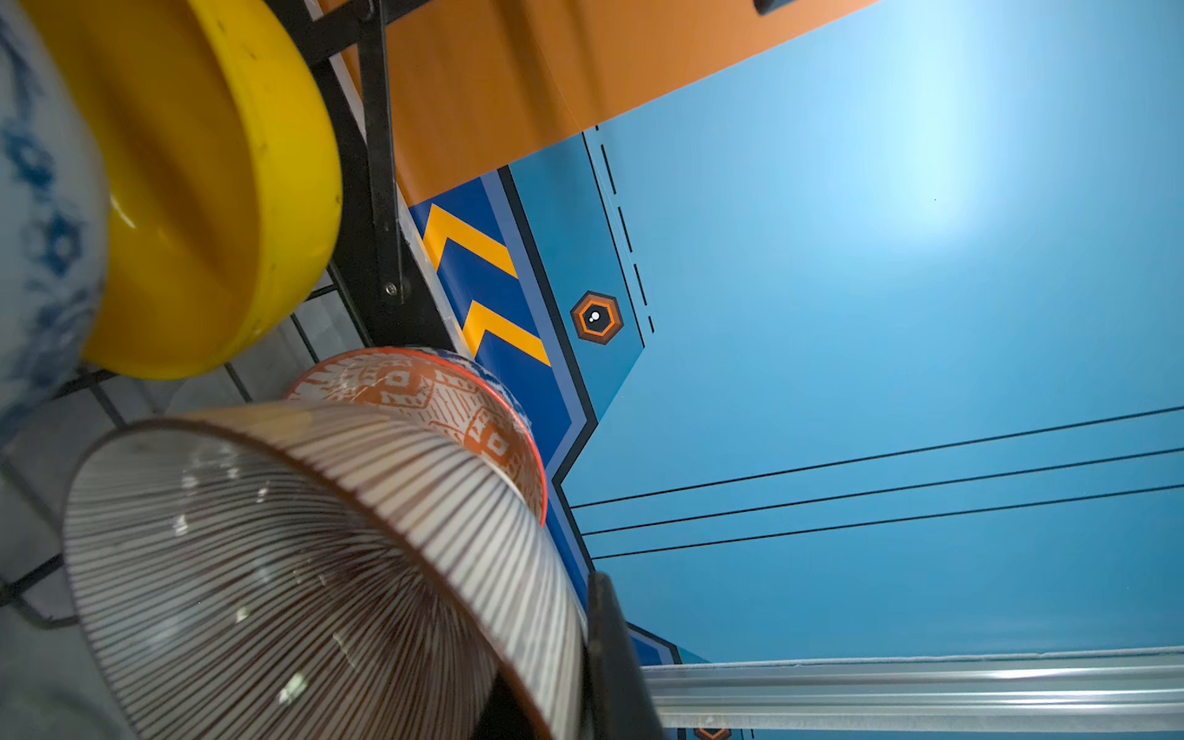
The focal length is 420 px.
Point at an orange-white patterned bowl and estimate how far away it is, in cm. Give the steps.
Position in the image: (429, 383)
Opposite edges: (334, 357), (540, 459)
Span in the image = √((540 - 334)² + (459 - 357)²) = 230 px
True span ≈ 8.5 cm
Depth = focal length × true span / span in the image = 420 × 8.5 / 230 = 15.5 cm
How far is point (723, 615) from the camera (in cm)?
48.0
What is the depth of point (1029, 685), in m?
0.41
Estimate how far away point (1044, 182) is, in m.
0.28
